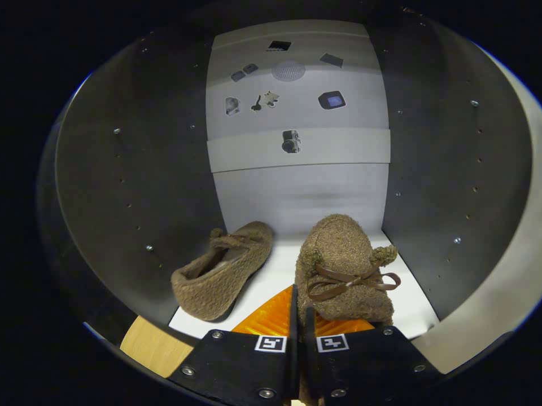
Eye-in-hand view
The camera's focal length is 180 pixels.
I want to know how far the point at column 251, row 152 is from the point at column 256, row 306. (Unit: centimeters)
Approximately 29.2 centimeters.
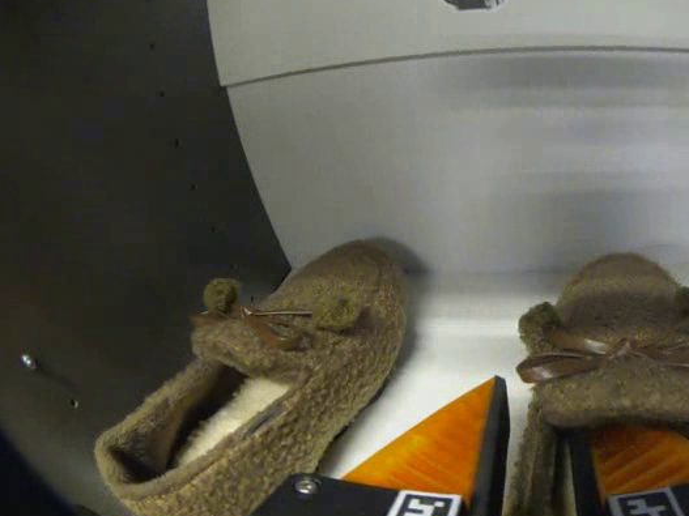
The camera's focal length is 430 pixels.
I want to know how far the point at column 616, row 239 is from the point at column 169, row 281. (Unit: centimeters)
Approximately 26.8 centimeters.
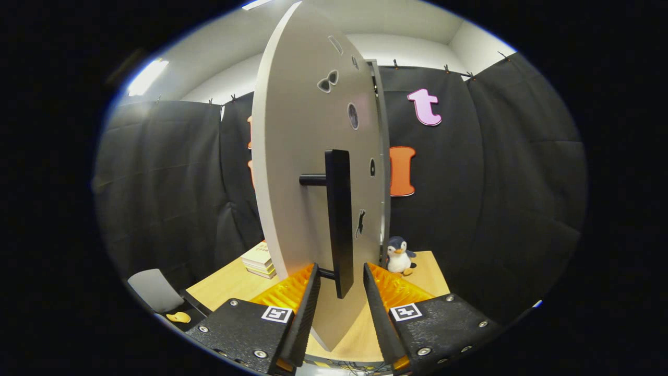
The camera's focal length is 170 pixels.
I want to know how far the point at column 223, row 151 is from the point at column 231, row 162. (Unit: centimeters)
Approximately 15.7 centimeters.
